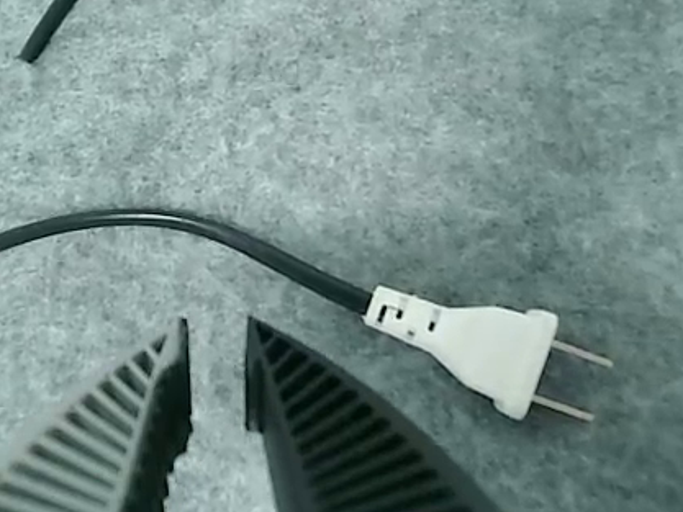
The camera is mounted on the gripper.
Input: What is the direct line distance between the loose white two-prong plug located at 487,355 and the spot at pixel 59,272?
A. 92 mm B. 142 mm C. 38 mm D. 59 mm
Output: A
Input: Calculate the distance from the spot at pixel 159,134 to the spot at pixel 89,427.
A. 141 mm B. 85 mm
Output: B
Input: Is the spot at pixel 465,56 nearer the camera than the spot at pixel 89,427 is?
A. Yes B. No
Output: B
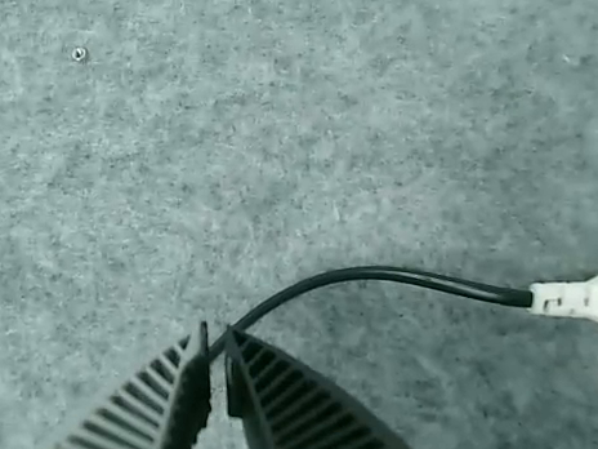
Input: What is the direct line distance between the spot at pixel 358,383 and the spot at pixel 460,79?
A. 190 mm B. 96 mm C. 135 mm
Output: B
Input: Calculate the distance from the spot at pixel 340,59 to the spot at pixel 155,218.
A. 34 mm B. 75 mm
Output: B
